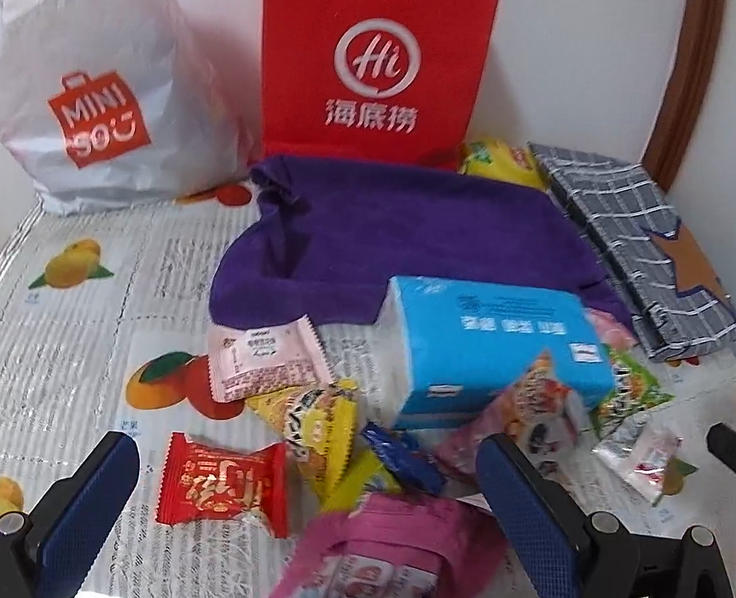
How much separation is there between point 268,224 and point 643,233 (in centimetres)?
50.7

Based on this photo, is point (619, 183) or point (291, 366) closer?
point (291, 366)

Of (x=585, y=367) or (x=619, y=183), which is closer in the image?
(x=585, y=367)

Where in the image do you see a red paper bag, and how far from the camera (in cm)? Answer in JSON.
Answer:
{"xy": [375, 59], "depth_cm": 35.8}

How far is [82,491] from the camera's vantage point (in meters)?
0.065

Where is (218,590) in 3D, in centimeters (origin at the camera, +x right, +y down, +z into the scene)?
(-7.0, 14.7, 15.6)

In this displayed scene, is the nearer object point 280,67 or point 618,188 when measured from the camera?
point 280,67

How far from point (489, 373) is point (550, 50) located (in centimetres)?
52.6

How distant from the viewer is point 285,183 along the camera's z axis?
1.287 ft

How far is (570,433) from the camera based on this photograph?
19.4 centimetres

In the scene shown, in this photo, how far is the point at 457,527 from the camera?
0.154 m

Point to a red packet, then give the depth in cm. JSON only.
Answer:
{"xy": [219, 485], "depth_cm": 18.2}

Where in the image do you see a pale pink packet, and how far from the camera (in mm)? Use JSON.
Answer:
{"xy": [266, 357], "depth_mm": 252}

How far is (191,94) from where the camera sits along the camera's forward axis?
0.319m

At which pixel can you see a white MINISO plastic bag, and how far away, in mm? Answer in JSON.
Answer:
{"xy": [88, 77], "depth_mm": 255}

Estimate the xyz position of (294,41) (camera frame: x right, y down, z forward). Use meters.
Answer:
(-0.061, -0.250, 0.332)

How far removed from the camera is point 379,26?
0.332 meters

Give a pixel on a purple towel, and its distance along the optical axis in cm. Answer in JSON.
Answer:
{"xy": [400, 246], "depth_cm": 38.4}

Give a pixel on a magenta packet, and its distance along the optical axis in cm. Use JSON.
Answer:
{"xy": [381, 563], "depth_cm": 13.7}

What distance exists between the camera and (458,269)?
374mm

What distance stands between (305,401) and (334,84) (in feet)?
1.052

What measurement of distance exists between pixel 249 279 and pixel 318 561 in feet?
0.617

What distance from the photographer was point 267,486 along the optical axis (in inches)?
7.60
